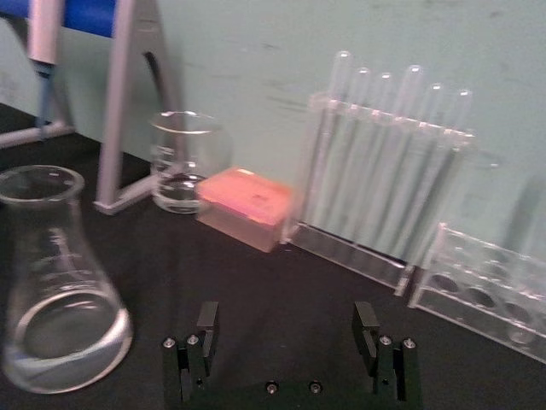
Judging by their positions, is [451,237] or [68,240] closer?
[68,240]

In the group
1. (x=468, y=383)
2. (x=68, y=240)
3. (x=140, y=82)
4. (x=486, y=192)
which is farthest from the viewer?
(x=140, y=82)

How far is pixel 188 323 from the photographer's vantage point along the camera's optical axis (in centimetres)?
30.4

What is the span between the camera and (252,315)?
1.057ft

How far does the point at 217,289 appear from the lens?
34.5 cm

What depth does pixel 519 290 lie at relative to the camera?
1.150 feet

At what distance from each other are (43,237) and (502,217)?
1.387 ft

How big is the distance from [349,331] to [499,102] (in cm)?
26.6

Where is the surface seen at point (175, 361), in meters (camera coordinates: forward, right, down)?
(0.131, -0.037, 0.061)

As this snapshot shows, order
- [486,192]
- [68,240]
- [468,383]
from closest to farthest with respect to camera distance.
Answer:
[68,240], [468,383], [486,192]

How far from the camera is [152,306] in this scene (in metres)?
0.315

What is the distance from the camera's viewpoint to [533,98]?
0.312 m

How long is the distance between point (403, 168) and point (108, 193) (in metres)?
0.361

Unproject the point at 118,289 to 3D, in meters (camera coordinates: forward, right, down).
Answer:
(0.327, -0.149, 0.082)

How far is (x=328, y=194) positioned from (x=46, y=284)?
1.081 feet

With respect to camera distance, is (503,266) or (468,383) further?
(503,266)

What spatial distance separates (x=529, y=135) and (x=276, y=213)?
0.267 meters

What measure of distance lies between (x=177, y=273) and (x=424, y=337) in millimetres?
257

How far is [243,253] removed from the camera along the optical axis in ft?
1.322

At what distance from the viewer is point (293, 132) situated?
43.9 cm

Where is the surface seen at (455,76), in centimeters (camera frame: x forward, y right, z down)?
(33.3, 18.4, -12.9)

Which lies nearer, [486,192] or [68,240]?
[68,240]

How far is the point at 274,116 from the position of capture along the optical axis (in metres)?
0.444
